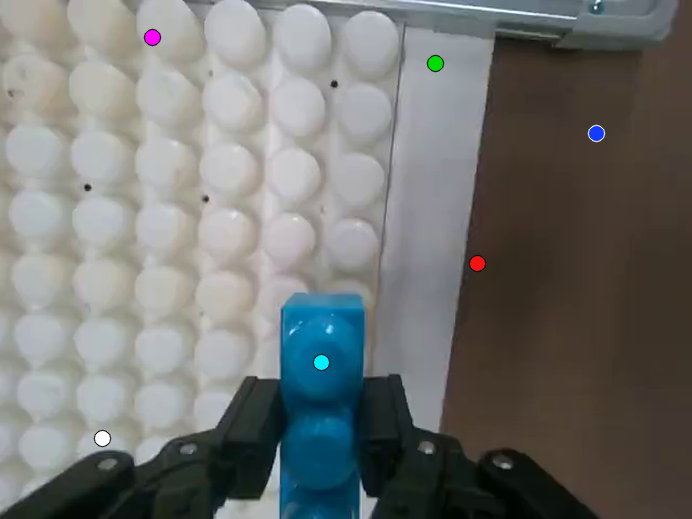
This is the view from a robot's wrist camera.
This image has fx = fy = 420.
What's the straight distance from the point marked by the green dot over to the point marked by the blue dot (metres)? Roughly 0.096 m.
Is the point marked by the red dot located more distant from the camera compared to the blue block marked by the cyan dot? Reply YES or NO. YES
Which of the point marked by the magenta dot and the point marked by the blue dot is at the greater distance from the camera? The point marked by the blue dot, by depth.
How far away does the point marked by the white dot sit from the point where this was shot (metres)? It's roughly 0.227 m from the lens.
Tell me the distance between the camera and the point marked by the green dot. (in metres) 0.212 m, roughly.
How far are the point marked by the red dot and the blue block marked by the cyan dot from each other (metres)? Close to 0.139 m.
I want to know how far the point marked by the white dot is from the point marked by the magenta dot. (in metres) That's roughly 0.209 m.
